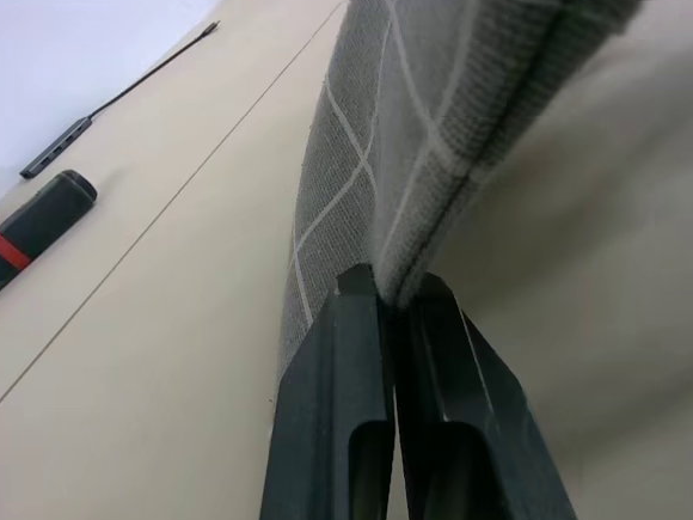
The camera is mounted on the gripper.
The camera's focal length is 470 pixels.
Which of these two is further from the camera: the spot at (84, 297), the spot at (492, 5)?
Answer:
the spot at (84, 297)
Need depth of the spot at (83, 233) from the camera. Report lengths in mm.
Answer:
roughly 341 mm
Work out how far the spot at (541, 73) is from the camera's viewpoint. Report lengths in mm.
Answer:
roughly 62 mm
